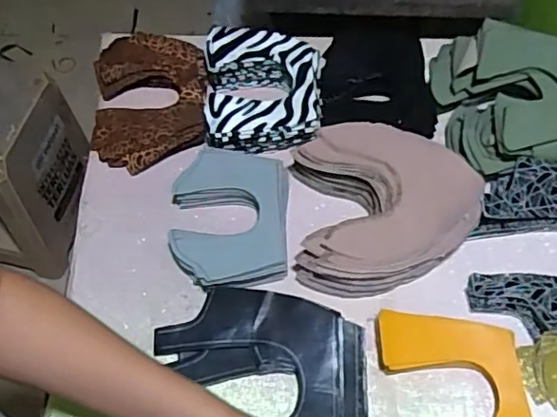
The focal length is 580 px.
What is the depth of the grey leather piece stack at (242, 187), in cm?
62.3
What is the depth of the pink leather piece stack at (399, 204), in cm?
61.7
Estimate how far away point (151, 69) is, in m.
0.694
